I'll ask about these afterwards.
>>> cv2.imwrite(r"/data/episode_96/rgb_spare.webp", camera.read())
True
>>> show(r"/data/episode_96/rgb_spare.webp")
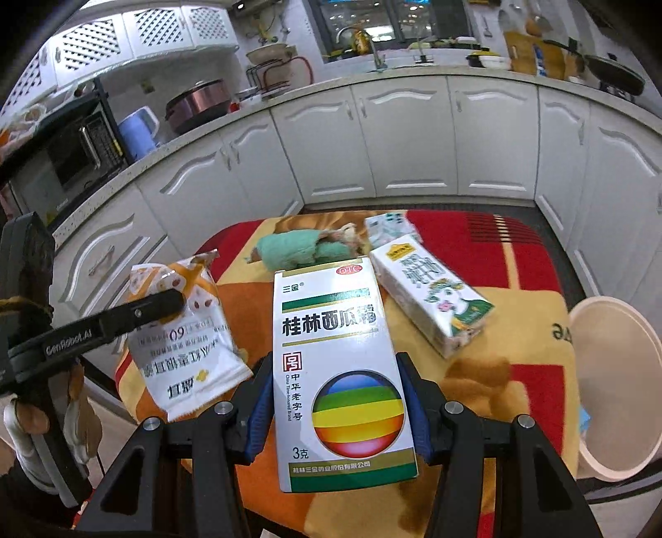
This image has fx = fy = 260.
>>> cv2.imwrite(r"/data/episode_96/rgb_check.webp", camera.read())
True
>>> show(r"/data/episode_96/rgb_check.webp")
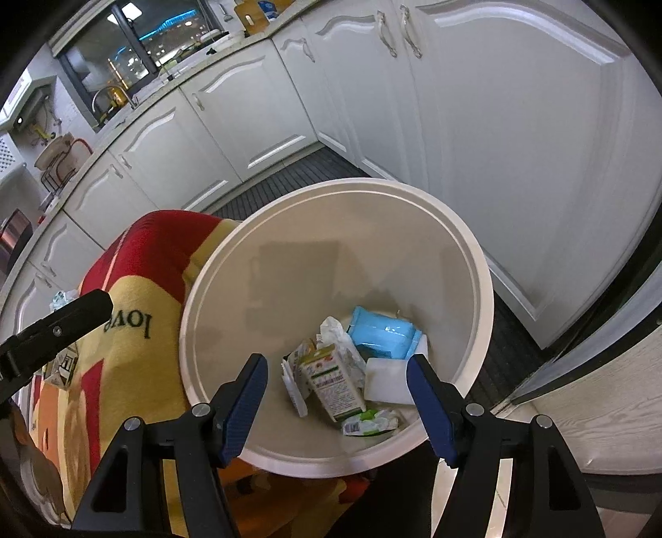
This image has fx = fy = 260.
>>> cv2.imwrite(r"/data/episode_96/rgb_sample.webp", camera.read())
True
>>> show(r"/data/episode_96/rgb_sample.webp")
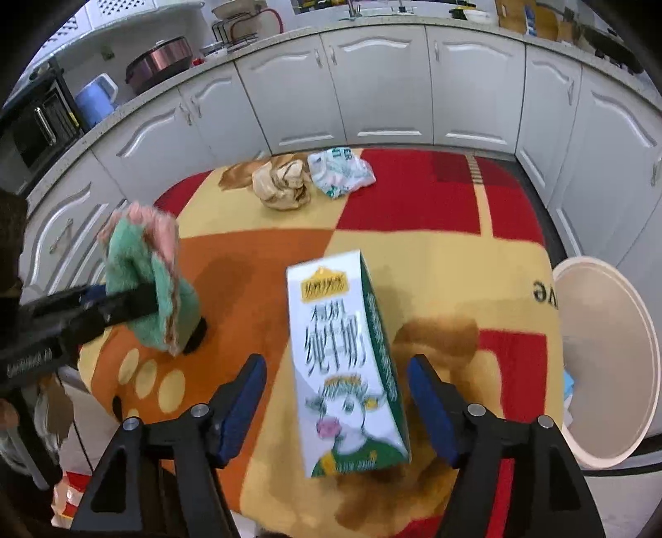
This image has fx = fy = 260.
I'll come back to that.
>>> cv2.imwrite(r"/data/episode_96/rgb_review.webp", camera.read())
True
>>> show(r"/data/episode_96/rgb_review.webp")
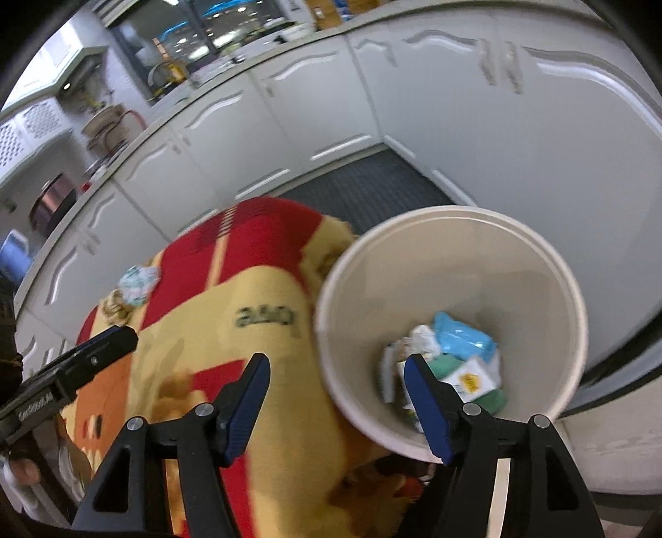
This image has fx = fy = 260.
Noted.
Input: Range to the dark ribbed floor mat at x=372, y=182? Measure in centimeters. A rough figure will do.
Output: 110 cm
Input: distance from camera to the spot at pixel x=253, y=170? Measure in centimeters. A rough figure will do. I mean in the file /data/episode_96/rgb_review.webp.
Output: 118 cm
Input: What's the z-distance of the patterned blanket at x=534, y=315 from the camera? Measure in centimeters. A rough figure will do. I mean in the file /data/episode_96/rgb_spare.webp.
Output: 18 cm
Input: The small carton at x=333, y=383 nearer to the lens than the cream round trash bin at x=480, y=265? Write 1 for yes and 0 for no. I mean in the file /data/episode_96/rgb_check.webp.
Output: 0
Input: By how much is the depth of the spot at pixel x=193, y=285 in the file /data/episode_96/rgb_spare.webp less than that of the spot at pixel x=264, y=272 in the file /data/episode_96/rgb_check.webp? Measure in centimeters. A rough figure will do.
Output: 13 cm
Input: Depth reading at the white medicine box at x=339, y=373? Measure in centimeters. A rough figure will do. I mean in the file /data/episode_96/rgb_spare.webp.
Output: 10 cm
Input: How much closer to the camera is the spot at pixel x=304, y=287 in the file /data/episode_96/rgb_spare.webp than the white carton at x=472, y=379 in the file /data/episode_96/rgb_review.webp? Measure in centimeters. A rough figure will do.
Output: 14 cm
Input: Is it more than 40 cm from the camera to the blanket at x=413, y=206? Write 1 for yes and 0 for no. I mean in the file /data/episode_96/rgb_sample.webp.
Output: 0
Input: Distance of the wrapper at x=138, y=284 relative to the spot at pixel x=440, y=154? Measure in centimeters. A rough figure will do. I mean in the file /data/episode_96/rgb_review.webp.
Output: 88 cm
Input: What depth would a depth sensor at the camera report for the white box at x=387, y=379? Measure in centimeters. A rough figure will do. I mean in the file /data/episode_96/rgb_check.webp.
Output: 33 cm
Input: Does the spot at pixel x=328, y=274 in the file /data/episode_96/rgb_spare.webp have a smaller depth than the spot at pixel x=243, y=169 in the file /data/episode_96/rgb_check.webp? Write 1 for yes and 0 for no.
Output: 1
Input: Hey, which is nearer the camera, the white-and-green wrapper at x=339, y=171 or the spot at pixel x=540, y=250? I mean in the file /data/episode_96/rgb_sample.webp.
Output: the spot at pixel x=540, y=250
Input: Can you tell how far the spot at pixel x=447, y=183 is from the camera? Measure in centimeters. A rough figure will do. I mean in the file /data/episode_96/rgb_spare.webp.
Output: 117 cm
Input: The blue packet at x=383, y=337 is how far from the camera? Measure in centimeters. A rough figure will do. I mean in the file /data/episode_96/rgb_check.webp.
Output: 36 cm
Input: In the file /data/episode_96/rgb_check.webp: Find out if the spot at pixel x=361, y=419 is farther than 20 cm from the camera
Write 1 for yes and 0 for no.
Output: 1
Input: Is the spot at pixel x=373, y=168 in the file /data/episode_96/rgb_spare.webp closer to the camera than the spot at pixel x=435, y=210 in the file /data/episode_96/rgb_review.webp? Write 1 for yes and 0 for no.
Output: 0
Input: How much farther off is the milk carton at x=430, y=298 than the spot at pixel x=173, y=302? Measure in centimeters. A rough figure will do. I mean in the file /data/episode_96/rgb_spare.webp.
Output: 3 cm
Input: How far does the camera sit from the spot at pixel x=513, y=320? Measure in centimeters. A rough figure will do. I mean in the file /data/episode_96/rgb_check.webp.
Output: 49 cm
